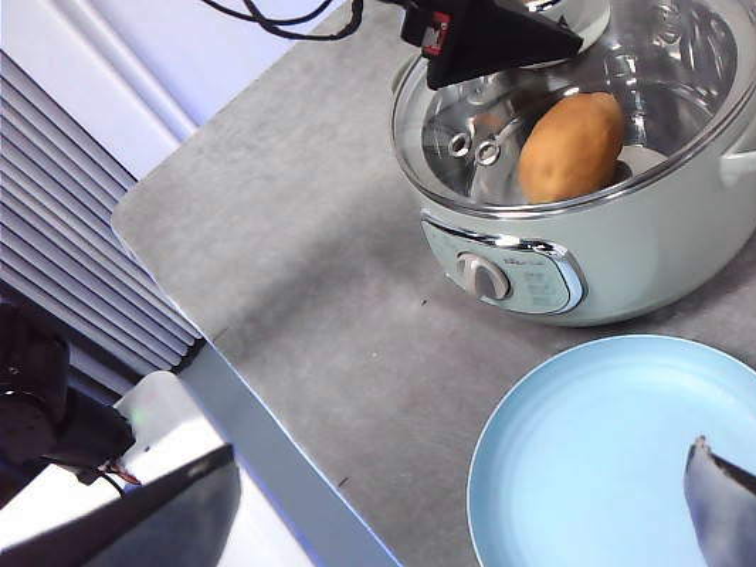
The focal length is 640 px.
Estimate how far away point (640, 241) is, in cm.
37.0
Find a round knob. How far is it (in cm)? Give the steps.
Position in the image: (484, 279)
Edge pixels: (458, 266), (509, 291)
Size in the image = sqrt((509 - 458)^2 + (291 - 266)^2) = 57 px
True size: about 3.8 cm
Distance = focal length * true size / size in the image = 640 * 3.8 / 57 = 42.7 cm
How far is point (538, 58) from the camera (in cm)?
42.6
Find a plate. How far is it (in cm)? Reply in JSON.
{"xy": [582, 528], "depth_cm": 38.9}
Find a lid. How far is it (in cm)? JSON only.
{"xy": [678, 63], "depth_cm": 45.8}
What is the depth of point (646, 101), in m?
0.49
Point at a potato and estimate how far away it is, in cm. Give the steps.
Position in the image: (569, 156)
Edge pixels: (521, 156), (623, 136)
Size in the image = sqrt((623 - 521)^2 + (156 - 136)^2) = 104 px
True size: about 7.0 cm
Distance = focal length * true size / size in the image = 640 * 7.0 / 104 = 43.1 cm
